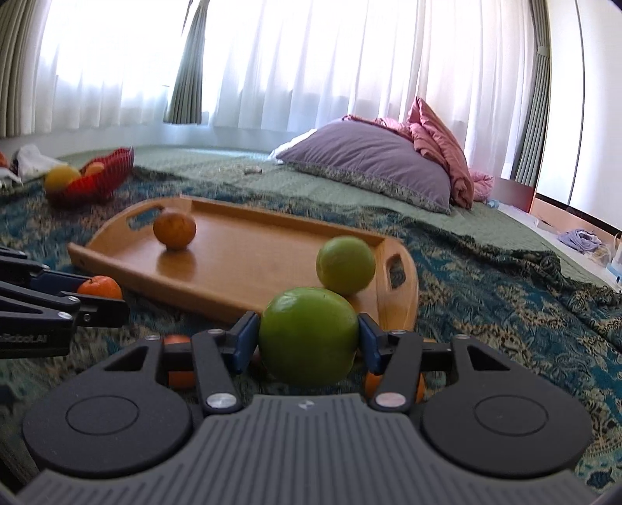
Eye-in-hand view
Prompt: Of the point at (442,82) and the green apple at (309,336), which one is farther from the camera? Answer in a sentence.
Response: Comparing how far the green apple at (309,336) and the point at (442,82) are from the camera, the farther is the point at (442,82).

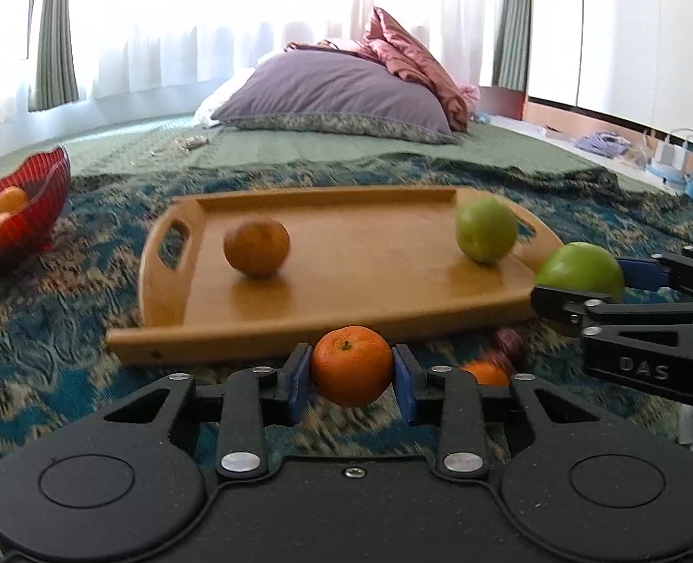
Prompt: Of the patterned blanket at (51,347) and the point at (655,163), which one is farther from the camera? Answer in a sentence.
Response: Comparing how far the point at (655,163) and the patterned blanket at (51,347) are from the camera, the farther is the point at (655,163).

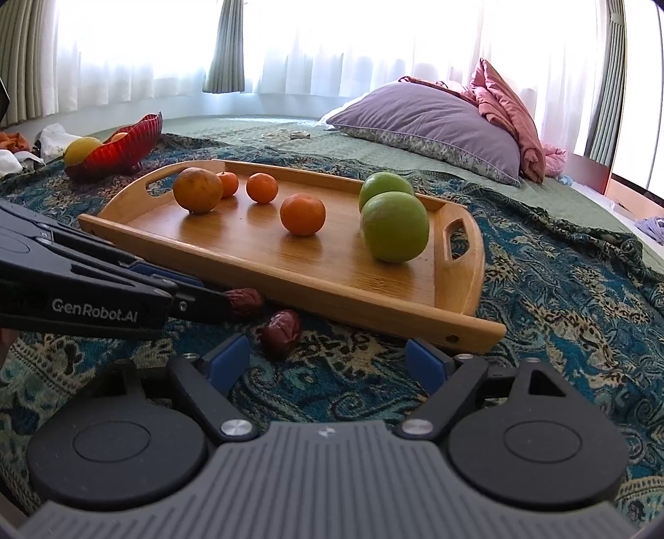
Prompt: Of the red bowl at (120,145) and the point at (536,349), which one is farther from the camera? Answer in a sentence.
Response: Comparing how far the point at (536,349) and the red bowl at (120,145) are from the camera, the farther is the red bowl at (120,145).

